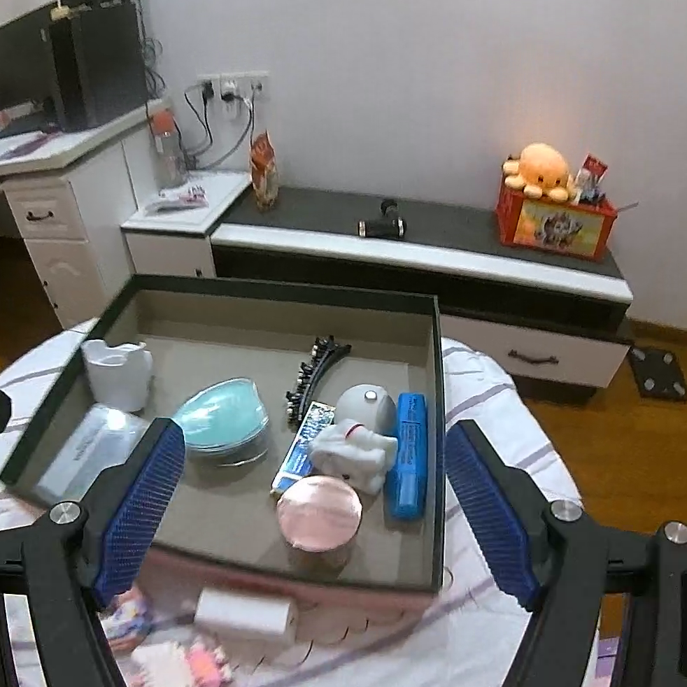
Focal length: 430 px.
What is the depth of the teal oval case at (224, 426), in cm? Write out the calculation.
Real size ~ 6.0 cm
Edge pixels: (209, 387), (239, 466)
Size in pixels = sqrt((239 - 209)**2 + (466 - 387)**2) = 85 px
Distance from the camera = focal length * real size / size in pixels = 430 * 6.0 / 85 = 30.4 cm
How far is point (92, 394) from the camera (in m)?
0.323
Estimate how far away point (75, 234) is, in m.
1.064
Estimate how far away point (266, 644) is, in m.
0.197
